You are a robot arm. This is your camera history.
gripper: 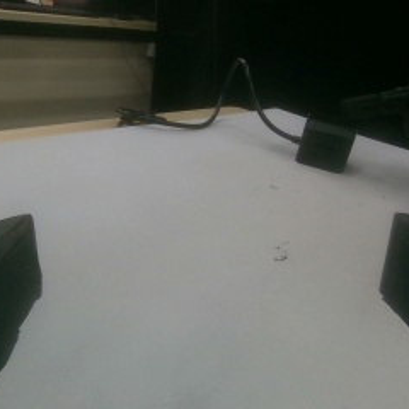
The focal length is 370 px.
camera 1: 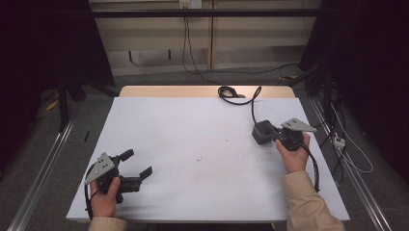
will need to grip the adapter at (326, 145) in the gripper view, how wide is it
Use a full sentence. Edge to edge, the adapter at (326, 145) in the gripper view spans 55 mm.
